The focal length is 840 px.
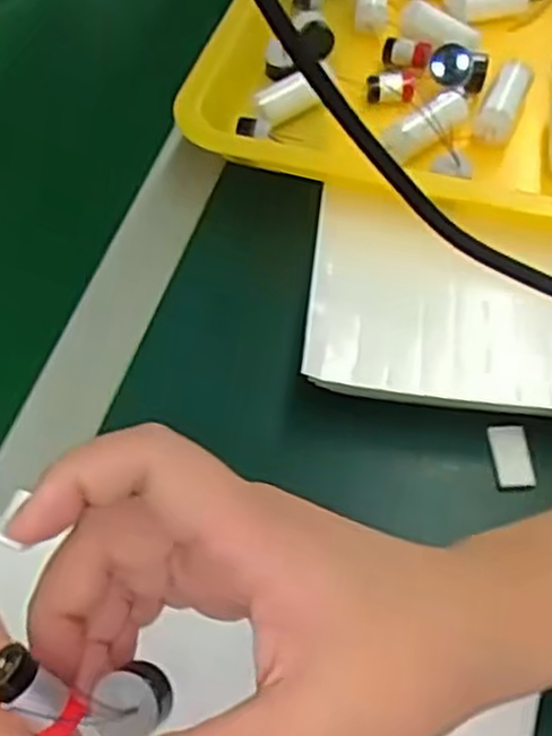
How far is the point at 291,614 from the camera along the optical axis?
221mm

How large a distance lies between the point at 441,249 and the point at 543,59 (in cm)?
17.3

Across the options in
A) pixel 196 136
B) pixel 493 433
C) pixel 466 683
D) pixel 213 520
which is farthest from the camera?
pixel 196 136

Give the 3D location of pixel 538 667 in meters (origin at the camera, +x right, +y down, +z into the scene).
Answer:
(0.079, 0.090, 0.255)

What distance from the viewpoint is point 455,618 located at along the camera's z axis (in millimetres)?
243

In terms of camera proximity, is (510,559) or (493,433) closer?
(510,559)

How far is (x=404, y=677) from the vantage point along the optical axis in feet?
0.77

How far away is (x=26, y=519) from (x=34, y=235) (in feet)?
1.66

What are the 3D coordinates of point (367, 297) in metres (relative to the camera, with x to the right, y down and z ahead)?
(0.044, -0.034, 0.419)

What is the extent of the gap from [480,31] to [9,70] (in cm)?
36.2

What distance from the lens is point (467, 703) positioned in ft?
0.79

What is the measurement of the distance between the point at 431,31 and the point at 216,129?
153 millimetres

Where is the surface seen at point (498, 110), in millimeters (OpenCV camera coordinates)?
(117, -136, 459)

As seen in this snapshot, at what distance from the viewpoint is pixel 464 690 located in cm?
24.2

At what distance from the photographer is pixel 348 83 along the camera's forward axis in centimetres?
50.4

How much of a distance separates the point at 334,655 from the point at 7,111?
555 mm

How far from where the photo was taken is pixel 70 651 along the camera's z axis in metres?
0.24

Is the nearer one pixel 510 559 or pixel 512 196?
pixel 510 559

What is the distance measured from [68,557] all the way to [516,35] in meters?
0.43

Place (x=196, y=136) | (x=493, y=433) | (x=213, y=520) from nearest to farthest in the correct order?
(x=213, y=520) < (x=493, y=433) < (x=196, y=136)

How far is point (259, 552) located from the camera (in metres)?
0.22

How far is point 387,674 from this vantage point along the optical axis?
231 mm
